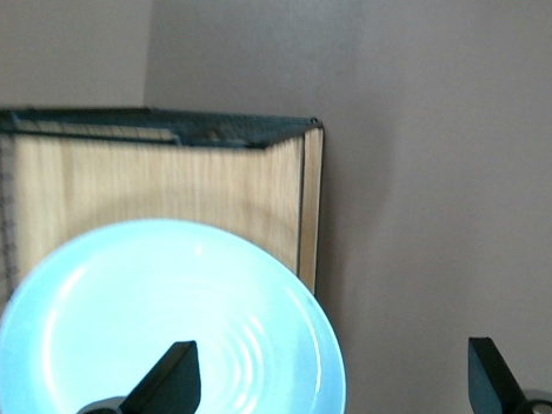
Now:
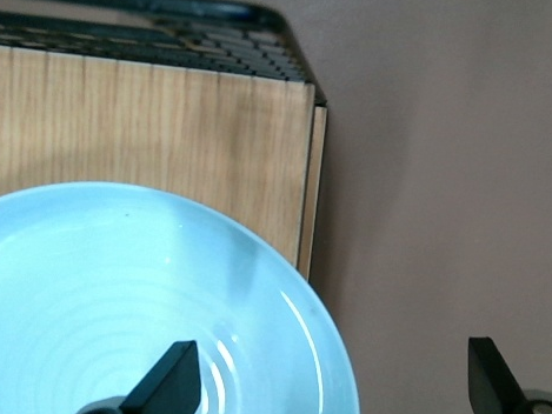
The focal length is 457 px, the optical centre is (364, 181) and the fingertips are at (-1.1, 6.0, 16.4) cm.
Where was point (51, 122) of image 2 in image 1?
[117, 175]
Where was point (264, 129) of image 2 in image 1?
[267, 174]
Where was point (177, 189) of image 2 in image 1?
[207, 218]
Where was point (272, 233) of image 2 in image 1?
[277, 246]
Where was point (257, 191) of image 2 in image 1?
[264, 216]
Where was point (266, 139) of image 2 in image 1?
[269, 180]
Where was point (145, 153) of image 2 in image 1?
[183, 193]
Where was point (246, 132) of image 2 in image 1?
[254, 176]
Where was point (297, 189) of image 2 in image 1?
[293, 215]
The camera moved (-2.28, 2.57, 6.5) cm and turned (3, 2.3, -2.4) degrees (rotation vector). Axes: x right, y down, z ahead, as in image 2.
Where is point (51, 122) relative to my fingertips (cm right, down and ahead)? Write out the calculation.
Same point in image 1: (117, 175)
Lens distortion: small
Without the rotation = (117, 175) rotated by (-3, -2.3, 2.4) degrees = (93, 188)
Parallax in y = 188 - 122 = 66 px
Pixels from centre = 188 - 181 = 7 px
Depth = (focal length * move down - pixels from centre * move ahead) / parallax = (457 * 2.57 - 7 * 6.5) / 66 = (1174.49 - 45.5) / 66 = 1128.99 / 66 = 17.1 cm
Right of the camera: about -11.9 cm
Down from the camera: about -2.2 cm
From the fingertips = (right, down, depth) - fingertips = (-11.9, -2.2, 17.1) - (-1.1, 6.0, 16.4) = (-10.8, -8.2, 0.7) cm
Between the fingers? no
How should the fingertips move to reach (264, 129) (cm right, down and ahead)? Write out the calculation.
Same point in image 1: (267, 174)
Lens distortion: small
Without the rotation = (267, 174) rotated by (-3, -2.3, 2.4) degrees = (247, 193)
Parallax in y = 193 - 129 = 64 px
Pixels from centre = 193 - 181 = 12 px
Depth = (focal length * move down - pixels from centre * move ahead) / parallax = (457 * 2.57 - 12 * 6.5) / 64 = (1174.49 - 78) / 64 = 1096.49 / 64 = 17.1 cm
Right of the camera = (x - centre x) * depth / focal length = (264 - 364) * 17.1 / 457 = -3.7 cm
Down from the camera = (y - centre y) * depth / focal length = (129 - 181) * 17.1 / 457 = -1.9 cm
From the fingertips = (right, down, depth) - fingertips = (-3.7, -1.9, 17.1) - (-1.1, 6.0, 16.4) = (-2.6, -7.9, 0.7) cm
Between the fingers? no
